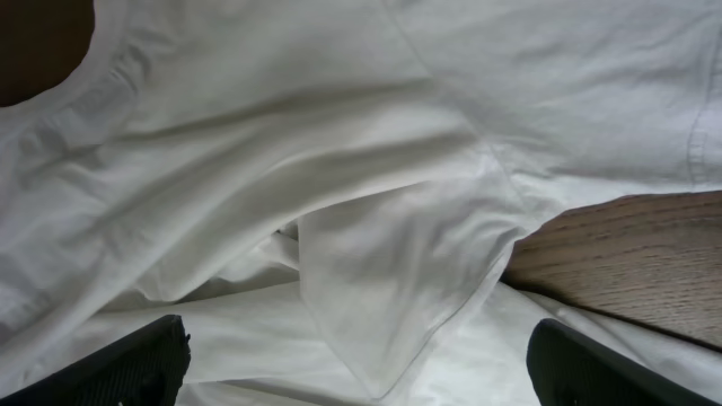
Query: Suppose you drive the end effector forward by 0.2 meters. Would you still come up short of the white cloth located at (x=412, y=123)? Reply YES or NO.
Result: NO
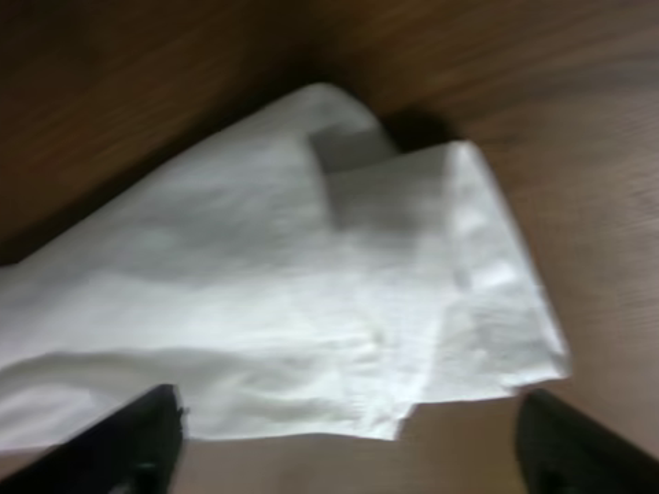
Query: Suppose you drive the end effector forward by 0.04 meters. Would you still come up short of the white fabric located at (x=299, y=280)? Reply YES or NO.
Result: YES
